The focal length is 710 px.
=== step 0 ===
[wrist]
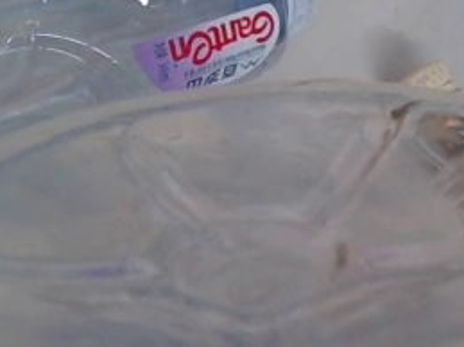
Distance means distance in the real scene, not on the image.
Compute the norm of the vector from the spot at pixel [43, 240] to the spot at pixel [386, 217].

The straight-line distance between the spot at pixel [43, 240] and the spot at pixel [386, 217] is 16.5 centimeters.

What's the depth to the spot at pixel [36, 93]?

The distance between the camera and the spot at pixel [36, 93] comes out to 27.2 centimeters.

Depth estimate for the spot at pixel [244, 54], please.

The photo places the spot at pixel [244, 54] at a depth of 26.6 centimeters.

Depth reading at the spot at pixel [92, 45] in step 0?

The photo places the spot at pixel [92, 45] in step 0 at a depth of 23.4 centimeters.

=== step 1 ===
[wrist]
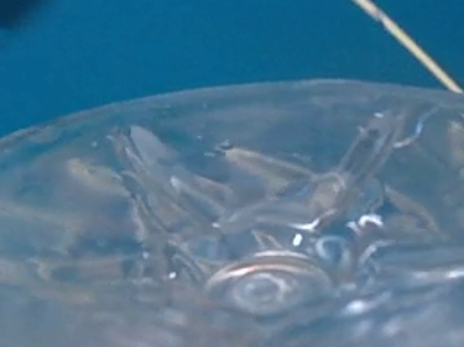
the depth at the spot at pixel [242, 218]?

Seen from the camera, the spot at pixel [242, 218] lies at a depth of 14.8 centimeters.

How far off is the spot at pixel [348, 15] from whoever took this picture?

The spot at pixel [348, 15] has a depth from the camera of 13.7 centimeters.

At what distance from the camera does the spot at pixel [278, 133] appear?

From where the picture was taken, the spot at pixel [278, 133] is about 14.6 centimeters away.

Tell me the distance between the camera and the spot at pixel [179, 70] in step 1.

The range from the camera to the spot at pixel [179, 70] in step 1 is 13.2 centimeters.

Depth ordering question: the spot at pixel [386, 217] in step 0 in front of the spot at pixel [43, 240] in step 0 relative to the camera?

no

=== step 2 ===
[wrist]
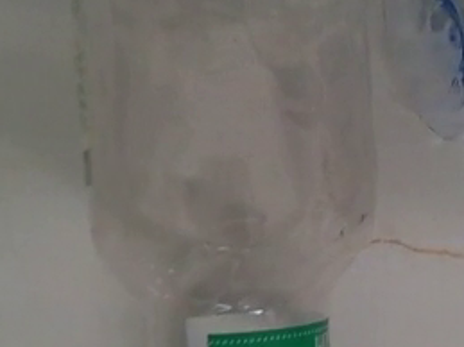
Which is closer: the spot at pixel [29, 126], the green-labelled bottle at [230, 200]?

Comparing how far the spot at pixel [29, 126] and the green-labelled bottle at [230, 200] are from the camera, the nearer is the green-labelled bottle at [230, 200].

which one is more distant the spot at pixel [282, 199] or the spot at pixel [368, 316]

Between the spot at pixel [282, 199] and the spot at pixel [368, 316], the object deeper in the scene is the spot at pixel [368, 316].

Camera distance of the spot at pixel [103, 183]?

The depth at the spot at pixel [103, 183] is 13.9 centimeters.

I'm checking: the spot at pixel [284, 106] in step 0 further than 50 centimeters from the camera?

no

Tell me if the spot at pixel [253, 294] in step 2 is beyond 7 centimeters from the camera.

yes

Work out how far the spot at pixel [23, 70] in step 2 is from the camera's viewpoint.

The spot at pixel [23, 70] in step 2 is at a depth of 19.4 centimeters.

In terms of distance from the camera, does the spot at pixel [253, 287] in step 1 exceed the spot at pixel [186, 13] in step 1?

yes

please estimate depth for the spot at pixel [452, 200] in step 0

The z-distance from the camera to the spot at pixel [452, 200] in step 0 is 35.5 centimeters.

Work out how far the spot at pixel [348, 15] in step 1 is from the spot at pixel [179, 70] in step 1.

The segment joining the spot at pixel [348, 15] in step 1 and the spot at pixel [179, 70] in step 1 has a length of 3.4 centimeters.

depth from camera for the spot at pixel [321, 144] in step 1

The spot at pixel [321, 144] in step 1 lies at roughly 15.0 centimeters from the camera.

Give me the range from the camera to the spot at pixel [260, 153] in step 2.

The z-distance from the camera to the spot at pixel [260, 153] in step 2 is 14.0 centimeters.

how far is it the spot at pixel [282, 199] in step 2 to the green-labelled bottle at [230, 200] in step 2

A string stretched from the spot at pixel [282, 199] in step 2 to the green-labelled bottle at [230, 200] in step 2 would measure 1.1 centimeters.

